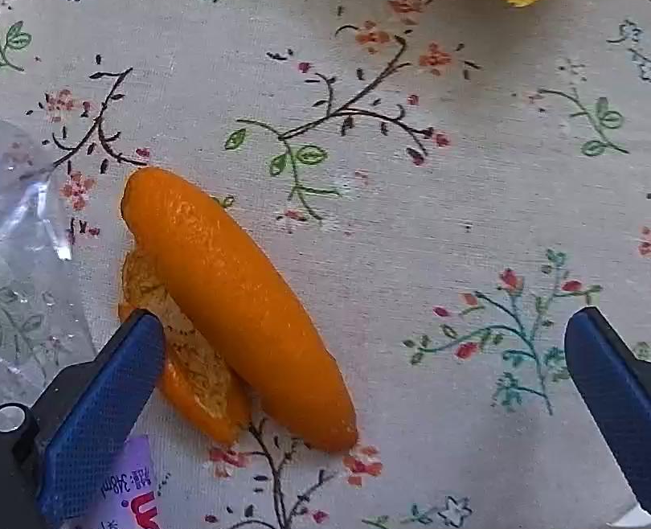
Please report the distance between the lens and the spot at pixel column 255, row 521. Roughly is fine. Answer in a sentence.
The spot at pixel column 255, row 521 appears at a camera distance of 5 inches.
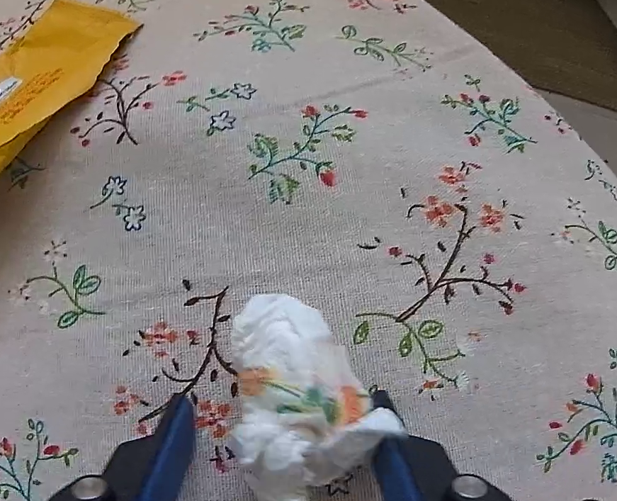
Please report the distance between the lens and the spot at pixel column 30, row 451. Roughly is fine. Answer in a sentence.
The spot at pixel column 30, row 451 appears at a camera distance of 4 inches.
